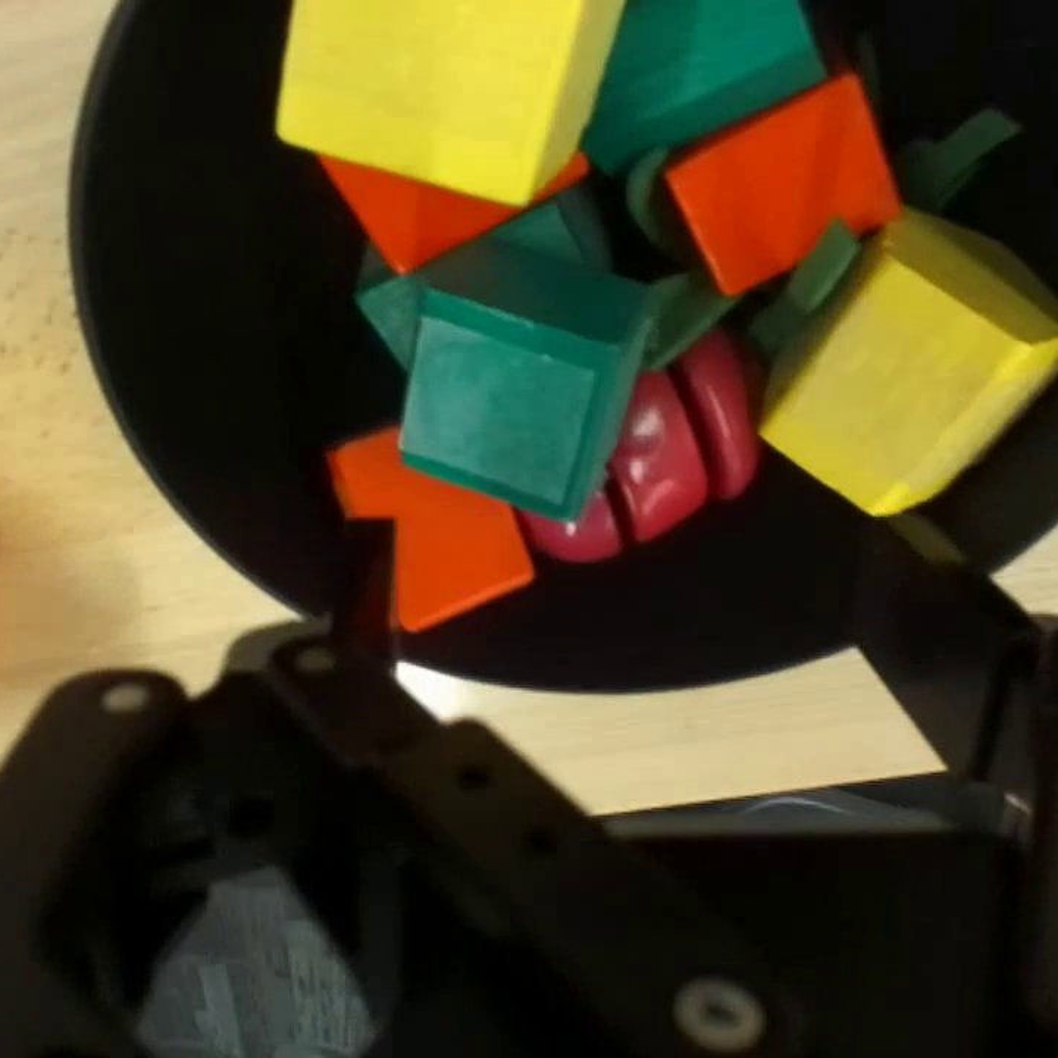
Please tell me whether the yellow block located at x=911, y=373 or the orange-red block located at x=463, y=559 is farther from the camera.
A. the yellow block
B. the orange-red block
B
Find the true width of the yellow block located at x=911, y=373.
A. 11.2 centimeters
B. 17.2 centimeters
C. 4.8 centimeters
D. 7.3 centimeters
C
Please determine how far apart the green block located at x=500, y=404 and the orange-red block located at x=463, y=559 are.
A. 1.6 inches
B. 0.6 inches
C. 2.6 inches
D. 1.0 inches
A
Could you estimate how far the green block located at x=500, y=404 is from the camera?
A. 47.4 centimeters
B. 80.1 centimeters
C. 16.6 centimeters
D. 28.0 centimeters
C
